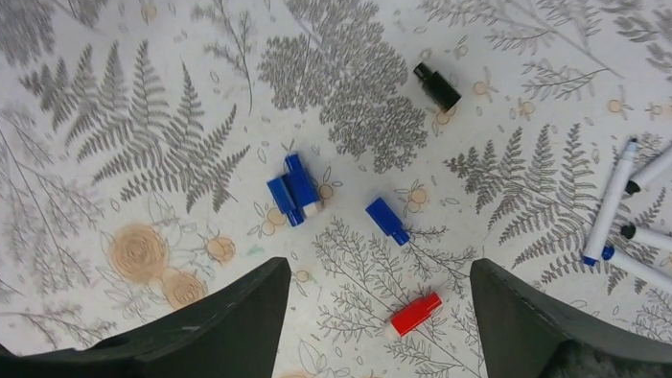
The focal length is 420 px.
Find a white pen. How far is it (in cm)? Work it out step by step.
Pixel: (596, 241)
Edge pixels: (588, 264), (632, 138)
Apparent size = √((632 - 588)² + (264 - 138)²) = 133 px
Actual size ≈ 8.5 cm
Depth = focal length · actual size / apparent size = 420 · 8.5 / 133 = 26.8 cm
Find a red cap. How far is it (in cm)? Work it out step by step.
Pixel: (415, 313)
Edge pixels: (394, 329), (437, 296)
Apparent size = √((437 - 394)² + (329 - 296)²) = 54 px
Actual size ≈ 3.5 cm
Depth = focal length · actual size / apparent size = 420 · 3.5 / 54 = 27.2 cm
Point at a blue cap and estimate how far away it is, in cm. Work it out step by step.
Pixel: (277, 185)
Edge pixels: (276, 178), (295, 225)
Apparent size = √((295 - 276)² + (225 - 178)²) = 51 px
Actual size ≈ 3.2 cm
Depth = focal length · actual size / apparent size = 420 · 3.2 / 51 = 26.4 cm
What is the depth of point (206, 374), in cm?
7.9
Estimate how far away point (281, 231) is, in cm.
27.6
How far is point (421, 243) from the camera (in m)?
0.28
